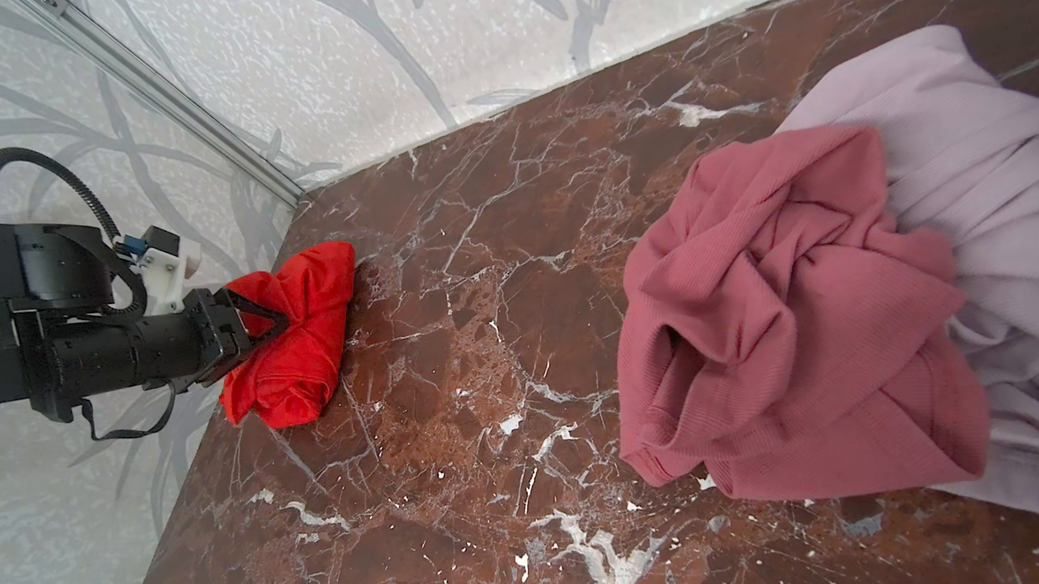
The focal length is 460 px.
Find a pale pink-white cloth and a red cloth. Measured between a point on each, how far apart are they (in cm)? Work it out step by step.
Pale pink-white cloth: at (1021, 158), depth ~ 20.4 cm
Red cloth: at (795, 376), depth ~ 21.9 cm
Difference across the image ~ 13.0 cm
Depth difference = 21.9 - 20.4 = 1.5 cm
Distance = sqrt(difference across the image**2 + depth difference**2) = sqrt(13.0**2 + 1.5**2) = 13.1 cm
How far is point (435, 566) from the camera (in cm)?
37.0
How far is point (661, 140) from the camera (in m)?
0.406
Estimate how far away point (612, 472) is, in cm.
32.0
